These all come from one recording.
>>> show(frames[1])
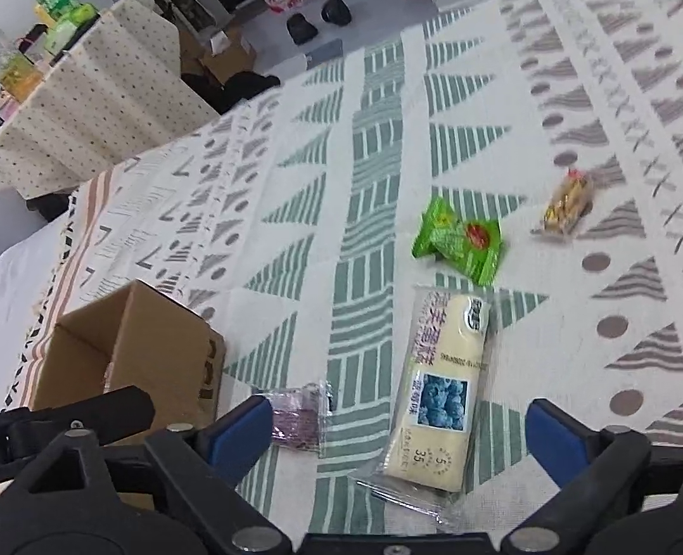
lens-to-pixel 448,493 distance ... 22.6 centimetres.
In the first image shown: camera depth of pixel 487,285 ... 29.0 centimetres.
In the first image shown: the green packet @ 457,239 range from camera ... 29.3 centimetres.
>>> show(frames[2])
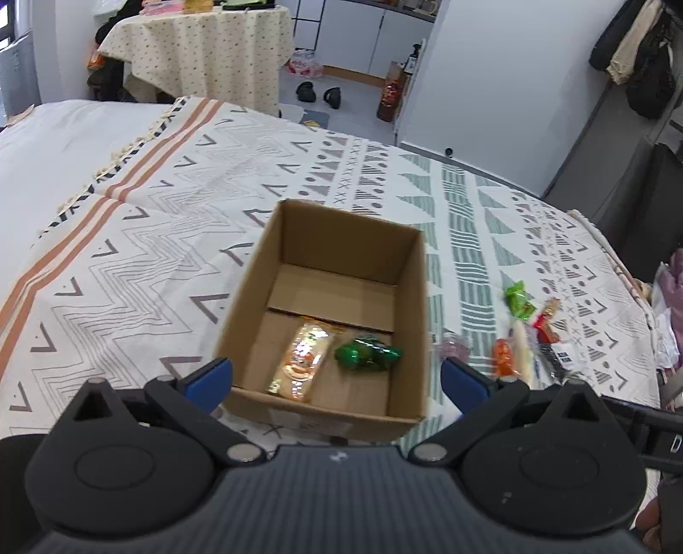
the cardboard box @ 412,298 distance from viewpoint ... 29.8 centimetres.
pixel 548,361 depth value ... 36.0 centimetres.
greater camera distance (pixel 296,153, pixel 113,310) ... Pixel 296,153.
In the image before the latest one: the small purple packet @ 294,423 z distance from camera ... 28.8 centimetres.
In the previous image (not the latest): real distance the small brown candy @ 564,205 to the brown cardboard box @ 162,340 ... 28.7 centimetres.
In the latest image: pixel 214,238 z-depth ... 39.6 centimetres.
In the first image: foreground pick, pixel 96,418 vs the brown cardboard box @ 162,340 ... Pixel 96,418.
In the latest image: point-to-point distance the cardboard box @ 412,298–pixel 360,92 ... 235.7 centimetres.
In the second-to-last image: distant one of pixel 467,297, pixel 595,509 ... Pixel 467,297.
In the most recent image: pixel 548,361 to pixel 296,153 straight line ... 56.7 centimetres.
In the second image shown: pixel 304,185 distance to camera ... 52.3 centimetres.
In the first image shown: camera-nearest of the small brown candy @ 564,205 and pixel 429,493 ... Pixel 429,493.
